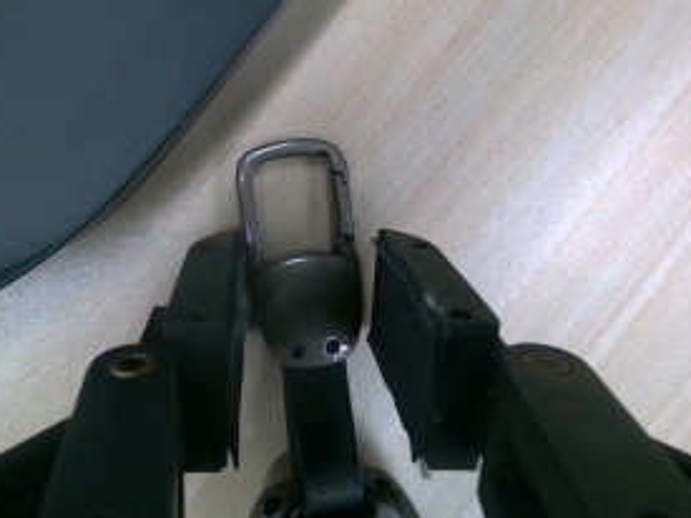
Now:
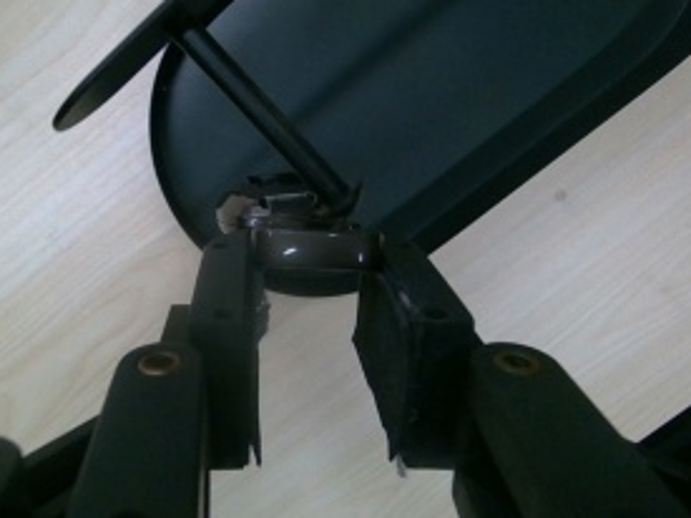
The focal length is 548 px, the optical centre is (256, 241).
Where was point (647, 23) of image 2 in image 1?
out of view
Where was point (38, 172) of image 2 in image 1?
out of view
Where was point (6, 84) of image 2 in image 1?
out of view
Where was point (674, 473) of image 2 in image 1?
on the gripper
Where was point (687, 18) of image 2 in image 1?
out of view
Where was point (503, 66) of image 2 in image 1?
out of view
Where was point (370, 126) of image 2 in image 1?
out of view
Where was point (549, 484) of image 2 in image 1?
on the gripper
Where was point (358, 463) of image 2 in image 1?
out of view
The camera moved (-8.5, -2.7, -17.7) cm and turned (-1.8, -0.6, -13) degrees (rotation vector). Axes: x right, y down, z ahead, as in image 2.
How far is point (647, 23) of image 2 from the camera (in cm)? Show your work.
Match in image 1: out of view, so can't triangulate
Depth ≈ 26.2 cm
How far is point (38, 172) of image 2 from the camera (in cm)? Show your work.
Match in image 1: out of view, so can't triangulate
Depth ≈ 26.5 cm
